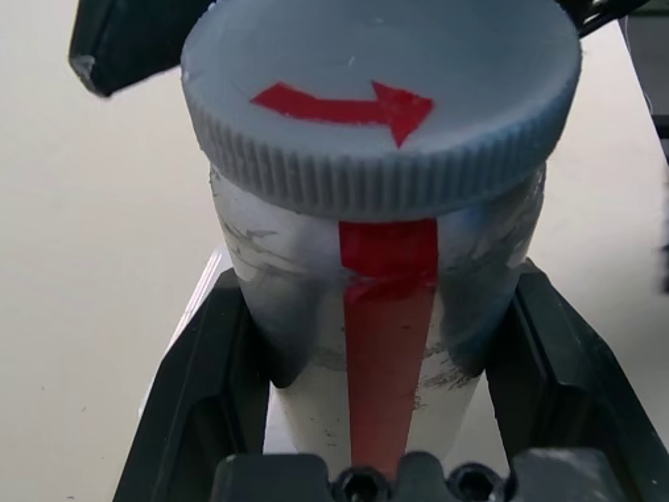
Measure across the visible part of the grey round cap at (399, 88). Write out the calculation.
Physical size ~ 4.8 cm
Edge pixels: (184, 88), (574, 88)
Size in pixels = 574 - 184 = 390 px
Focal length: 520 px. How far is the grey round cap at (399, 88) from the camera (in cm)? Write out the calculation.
Distance from the camera = focal length * physical size / size in pixels = 520 * 4.8 / 390 = 6.4 cm
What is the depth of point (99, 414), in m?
0.25
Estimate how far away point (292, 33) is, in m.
0.07
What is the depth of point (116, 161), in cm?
38.2
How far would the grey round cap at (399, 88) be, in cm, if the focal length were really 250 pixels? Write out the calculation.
Distance from the camera = focal length * physical size / size in pixels = 250 * 4.8 / 390 = 3.1 cm
